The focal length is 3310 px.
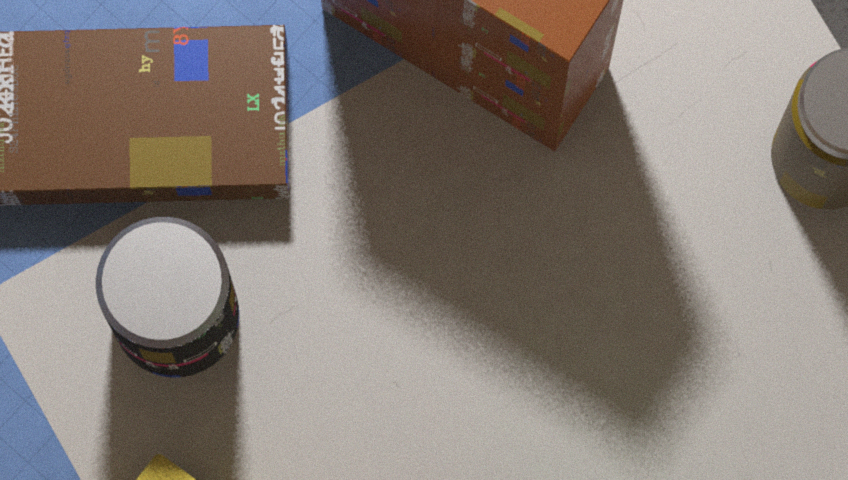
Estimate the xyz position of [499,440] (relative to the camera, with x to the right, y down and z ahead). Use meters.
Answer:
(0.044, 0.116, 1.917)

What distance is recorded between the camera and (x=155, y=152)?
191.3 centimetres

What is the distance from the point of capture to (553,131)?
1.907 metres

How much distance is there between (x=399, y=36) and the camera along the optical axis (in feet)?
6.290

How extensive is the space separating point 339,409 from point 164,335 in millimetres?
146

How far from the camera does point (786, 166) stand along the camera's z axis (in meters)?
1.902

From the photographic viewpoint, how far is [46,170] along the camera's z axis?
1911mm

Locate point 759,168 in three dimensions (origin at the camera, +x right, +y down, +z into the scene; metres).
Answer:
(0.198, -0.042, 1.950)

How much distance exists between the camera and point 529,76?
5.983 ft

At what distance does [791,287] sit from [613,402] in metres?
0.125

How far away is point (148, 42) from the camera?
1.927 m

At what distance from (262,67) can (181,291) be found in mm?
168

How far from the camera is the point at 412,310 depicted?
1933 millimetres

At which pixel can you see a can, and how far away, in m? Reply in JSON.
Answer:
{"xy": [168, 296], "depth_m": 1.823}

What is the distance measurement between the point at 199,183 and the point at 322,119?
9.2cm
